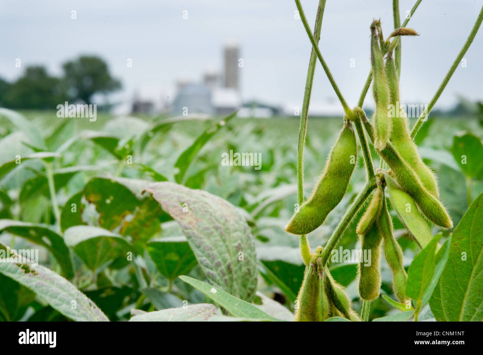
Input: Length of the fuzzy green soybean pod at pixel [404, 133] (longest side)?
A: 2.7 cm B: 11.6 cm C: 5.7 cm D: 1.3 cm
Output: C
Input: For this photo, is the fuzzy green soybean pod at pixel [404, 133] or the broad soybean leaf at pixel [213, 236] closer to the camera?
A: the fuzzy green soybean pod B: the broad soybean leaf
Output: A
